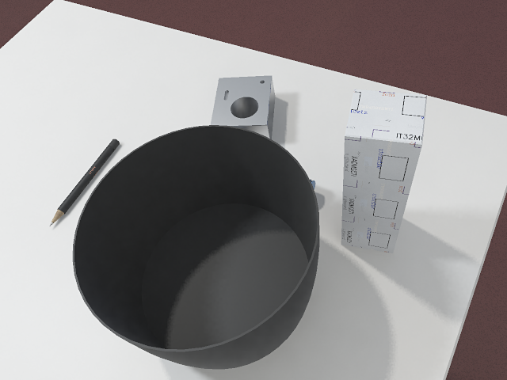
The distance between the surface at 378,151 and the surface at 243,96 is 24.1 centimetres.
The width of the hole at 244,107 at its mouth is 3.1 centimetres.
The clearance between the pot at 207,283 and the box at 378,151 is 2.3 centimetres.
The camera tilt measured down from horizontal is 57 deg.
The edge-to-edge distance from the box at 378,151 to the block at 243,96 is 11.5 centimetres.
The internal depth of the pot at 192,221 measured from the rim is 11.1 centimetres.
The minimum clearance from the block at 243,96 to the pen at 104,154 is 12.0 centimetres.
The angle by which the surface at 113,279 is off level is 84 deg.
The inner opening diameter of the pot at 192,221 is 18.1 centimetres.
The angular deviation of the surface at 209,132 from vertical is 1 deg.
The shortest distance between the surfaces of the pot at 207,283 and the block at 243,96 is 7.2 centimetres.
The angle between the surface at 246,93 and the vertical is 88 deg.
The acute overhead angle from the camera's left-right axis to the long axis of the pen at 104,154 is 63 deg.
